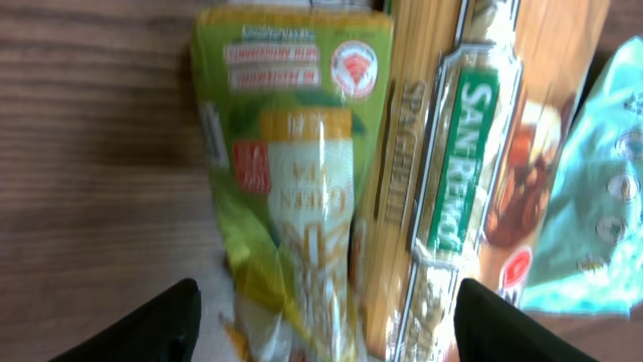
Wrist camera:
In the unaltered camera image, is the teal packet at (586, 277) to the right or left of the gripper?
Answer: Right
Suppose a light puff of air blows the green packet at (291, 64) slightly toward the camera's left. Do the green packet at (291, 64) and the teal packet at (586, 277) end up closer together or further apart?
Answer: Further apart
